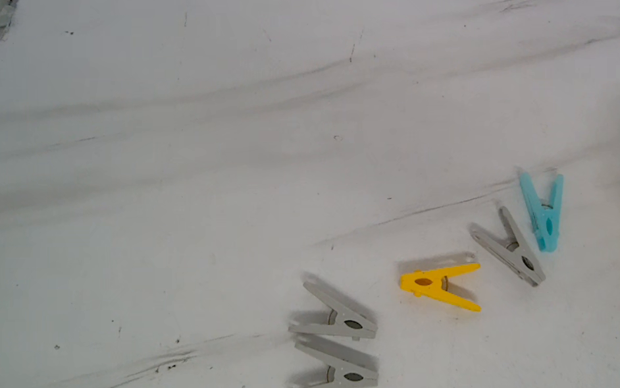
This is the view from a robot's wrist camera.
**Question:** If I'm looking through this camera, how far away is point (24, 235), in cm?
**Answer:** 32.8

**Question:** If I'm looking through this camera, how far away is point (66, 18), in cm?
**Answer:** 38.2

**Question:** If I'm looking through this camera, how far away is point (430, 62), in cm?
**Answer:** 35.0

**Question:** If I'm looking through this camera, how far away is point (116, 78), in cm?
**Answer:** 36.3

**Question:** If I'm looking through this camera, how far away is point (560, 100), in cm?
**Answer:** 33.1

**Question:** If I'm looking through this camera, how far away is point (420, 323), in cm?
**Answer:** 28.7

